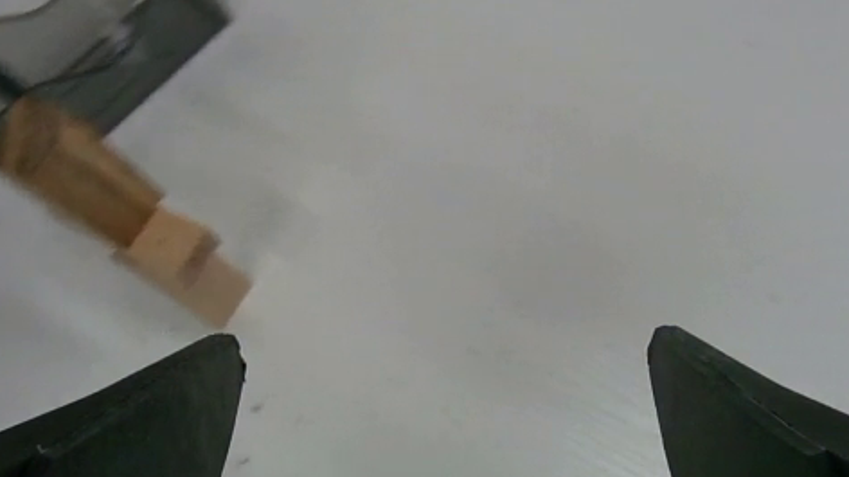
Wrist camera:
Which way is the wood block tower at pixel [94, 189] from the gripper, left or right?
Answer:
left
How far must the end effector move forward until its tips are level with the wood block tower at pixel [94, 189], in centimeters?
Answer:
Roughly 10.9 cm.
